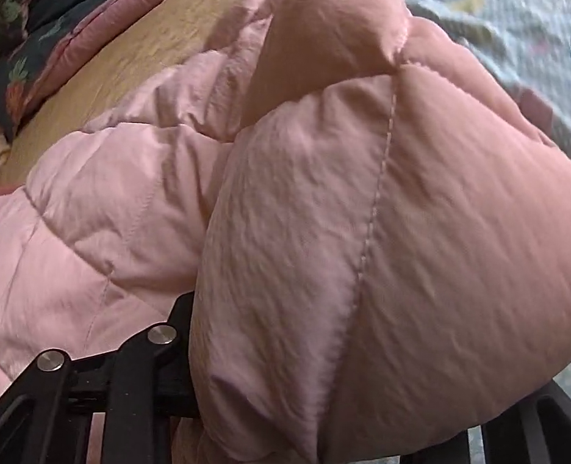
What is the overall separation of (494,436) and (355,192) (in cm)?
6.0

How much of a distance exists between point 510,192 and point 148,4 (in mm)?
1059

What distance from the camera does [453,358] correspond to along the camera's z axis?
5.1cm

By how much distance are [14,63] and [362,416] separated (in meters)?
1.388

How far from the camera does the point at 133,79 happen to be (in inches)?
21.73

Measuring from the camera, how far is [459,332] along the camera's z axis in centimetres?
5.1

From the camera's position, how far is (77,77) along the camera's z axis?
0.870 m

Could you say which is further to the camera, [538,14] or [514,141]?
[538,14]

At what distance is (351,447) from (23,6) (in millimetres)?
1496

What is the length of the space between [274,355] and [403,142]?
0.044 metres

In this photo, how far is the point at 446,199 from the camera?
0.056m

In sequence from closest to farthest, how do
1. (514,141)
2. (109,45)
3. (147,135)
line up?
1. (514,141)
2. (147,135)
3. (109,45)

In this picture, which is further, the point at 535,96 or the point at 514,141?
the point at 535,96

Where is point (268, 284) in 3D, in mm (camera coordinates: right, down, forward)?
(-3, 9, 67)

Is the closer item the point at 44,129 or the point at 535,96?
the point at 535,96

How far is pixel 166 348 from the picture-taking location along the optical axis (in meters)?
0.079

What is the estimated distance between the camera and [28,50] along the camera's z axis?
0.904 meters

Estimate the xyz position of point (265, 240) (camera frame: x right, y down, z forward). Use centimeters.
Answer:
(-0.4, 0.2, 7.0)

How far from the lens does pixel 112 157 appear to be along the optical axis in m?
0.176

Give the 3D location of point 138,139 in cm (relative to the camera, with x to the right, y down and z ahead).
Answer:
(-7.5, -4.5, 17.7)

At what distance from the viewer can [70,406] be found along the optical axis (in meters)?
0.068

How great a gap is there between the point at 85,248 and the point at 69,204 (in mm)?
32

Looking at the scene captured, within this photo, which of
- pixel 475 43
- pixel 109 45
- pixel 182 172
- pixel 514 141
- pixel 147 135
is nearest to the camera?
pixel 514 141
